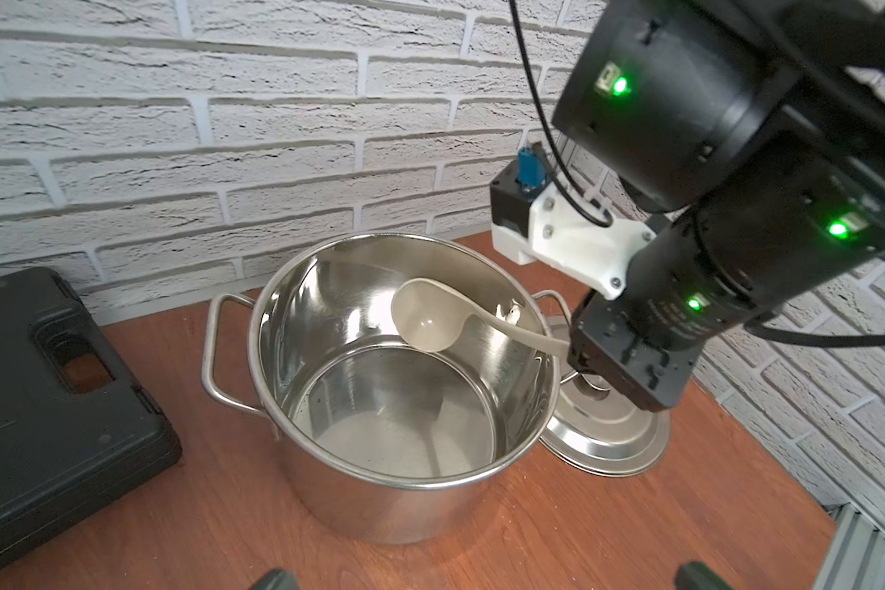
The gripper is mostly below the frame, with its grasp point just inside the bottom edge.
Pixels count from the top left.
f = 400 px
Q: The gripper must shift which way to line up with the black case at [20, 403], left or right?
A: Left
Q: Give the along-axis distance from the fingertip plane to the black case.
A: 20.8 cm
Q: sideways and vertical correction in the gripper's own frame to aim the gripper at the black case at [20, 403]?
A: Left 37.9 cm and down 9.3 cm
